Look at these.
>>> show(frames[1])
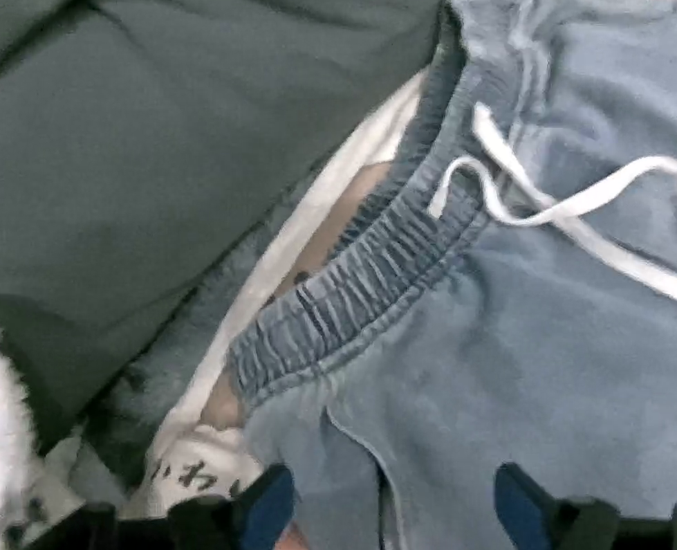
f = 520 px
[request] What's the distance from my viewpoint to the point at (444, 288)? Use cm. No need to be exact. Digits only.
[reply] 26
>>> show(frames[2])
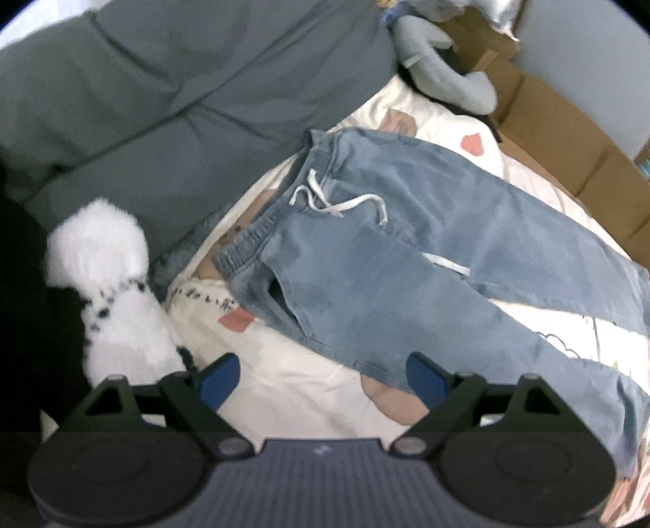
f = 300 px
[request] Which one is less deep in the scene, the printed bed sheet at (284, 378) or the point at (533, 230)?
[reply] printed bed sheet at (284, 378)
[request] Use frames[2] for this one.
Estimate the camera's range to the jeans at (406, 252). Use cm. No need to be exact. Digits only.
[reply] 40
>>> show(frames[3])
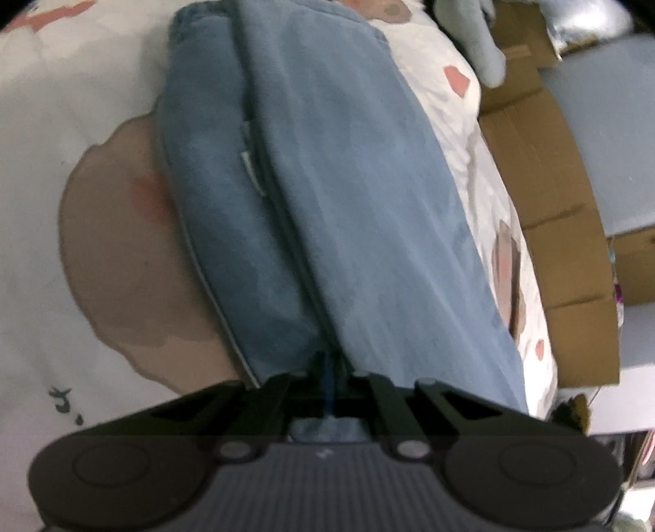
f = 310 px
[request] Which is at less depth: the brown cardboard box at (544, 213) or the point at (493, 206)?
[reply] point at (493, 206)
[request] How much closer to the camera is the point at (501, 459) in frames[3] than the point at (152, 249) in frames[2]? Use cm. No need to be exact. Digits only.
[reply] 33
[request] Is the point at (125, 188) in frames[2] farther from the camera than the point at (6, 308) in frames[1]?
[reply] Yes
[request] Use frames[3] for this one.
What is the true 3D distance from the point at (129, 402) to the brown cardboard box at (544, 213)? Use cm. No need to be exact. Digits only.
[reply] 74
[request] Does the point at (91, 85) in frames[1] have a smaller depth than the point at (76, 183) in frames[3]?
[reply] No
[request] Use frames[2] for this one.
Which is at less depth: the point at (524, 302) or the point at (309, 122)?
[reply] point at (524, 302)
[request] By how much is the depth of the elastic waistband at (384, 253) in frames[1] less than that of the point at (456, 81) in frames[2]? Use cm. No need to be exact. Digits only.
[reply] 22
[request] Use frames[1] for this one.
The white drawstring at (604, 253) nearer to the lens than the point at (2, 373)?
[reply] No
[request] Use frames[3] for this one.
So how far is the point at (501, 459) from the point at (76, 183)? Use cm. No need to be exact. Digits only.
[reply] 19
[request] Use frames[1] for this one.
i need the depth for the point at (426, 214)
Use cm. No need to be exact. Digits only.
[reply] 27
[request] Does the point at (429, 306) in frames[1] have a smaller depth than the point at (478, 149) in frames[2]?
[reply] Yes
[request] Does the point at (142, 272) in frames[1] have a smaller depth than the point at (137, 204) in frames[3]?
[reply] No
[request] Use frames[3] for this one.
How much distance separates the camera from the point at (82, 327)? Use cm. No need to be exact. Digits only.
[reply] 10
